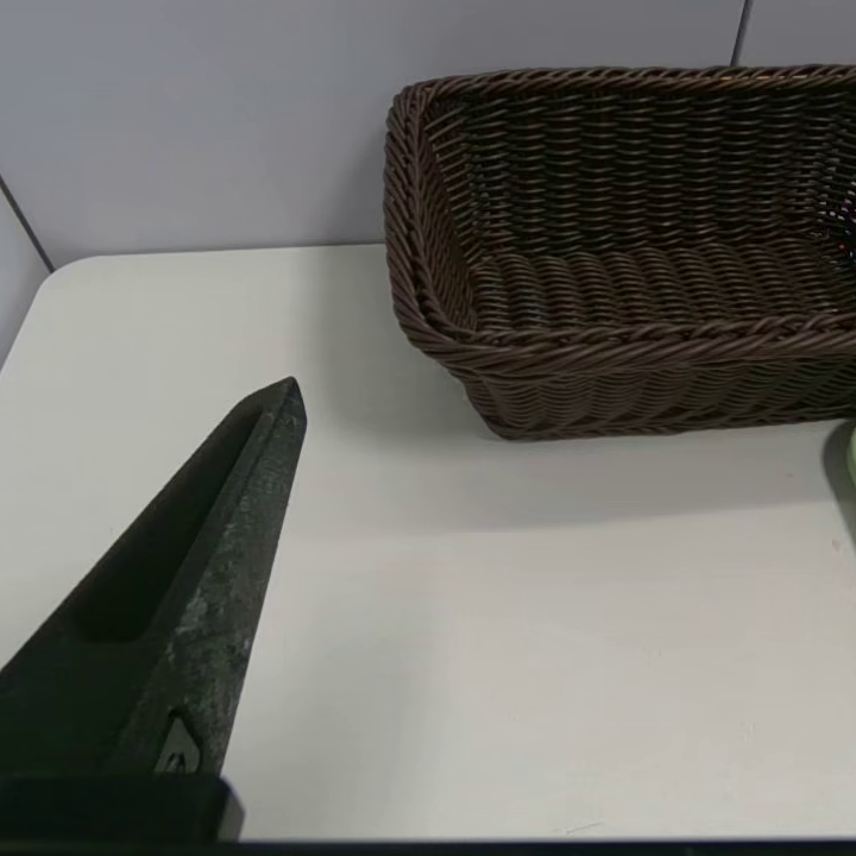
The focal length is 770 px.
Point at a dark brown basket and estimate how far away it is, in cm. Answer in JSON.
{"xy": [718, 238], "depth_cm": 46.5}
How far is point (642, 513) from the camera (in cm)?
35.6
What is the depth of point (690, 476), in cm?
36.9
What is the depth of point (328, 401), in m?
0.40
